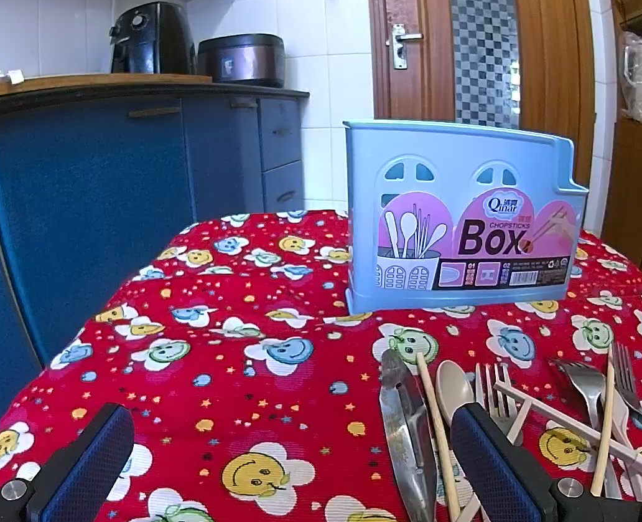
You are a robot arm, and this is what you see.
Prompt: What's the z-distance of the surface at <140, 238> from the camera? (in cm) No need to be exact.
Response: Roughly 67 cm

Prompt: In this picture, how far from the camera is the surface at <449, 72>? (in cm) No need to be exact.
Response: Roughly 124 cm

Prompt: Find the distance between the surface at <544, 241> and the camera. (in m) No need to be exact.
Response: Roughly 0.25 m

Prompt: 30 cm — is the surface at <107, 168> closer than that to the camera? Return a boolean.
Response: False

